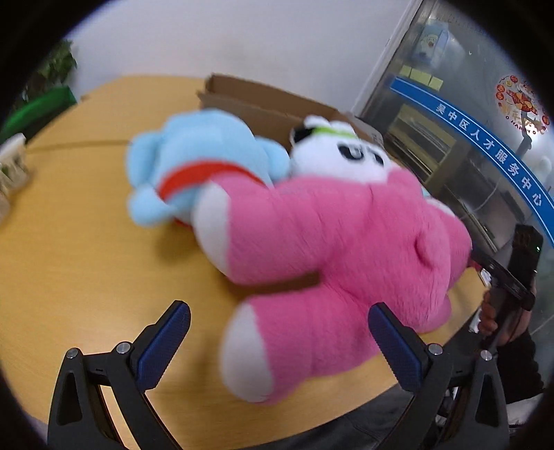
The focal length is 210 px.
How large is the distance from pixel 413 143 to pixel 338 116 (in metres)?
0.562

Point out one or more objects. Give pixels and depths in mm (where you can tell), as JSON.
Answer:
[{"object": "light-blue plush", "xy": [204, 152], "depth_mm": 150}, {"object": "panda plush", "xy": [343, 152]}]

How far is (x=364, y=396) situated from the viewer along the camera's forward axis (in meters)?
0.158

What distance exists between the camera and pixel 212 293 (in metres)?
0.186

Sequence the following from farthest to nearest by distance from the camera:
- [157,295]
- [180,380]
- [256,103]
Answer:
[256,103]
[157,295]
[180,380]

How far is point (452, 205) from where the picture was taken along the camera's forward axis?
0.677m

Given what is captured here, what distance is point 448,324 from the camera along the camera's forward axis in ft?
0.872

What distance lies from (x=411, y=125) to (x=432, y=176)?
313 mm

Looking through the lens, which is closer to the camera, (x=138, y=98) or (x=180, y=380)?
(x=180, y=380)

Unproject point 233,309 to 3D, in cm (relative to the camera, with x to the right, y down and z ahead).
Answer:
(-4.1, 6.4, 18.4)

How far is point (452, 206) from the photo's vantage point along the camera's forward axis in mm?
681

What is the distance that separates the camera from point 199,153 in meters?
0.149

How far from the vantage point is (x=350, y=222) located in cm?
15.4

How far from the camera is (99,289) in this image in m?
0.142

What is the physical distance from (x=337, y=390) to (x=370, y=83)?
1.397m

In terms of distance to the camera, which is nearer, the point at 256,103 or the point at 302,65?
the point at 256,103

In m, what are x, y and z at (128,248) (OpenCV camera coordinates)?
(-0.154, 0.009, 0.181)

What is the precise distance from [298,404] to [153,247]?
203mm
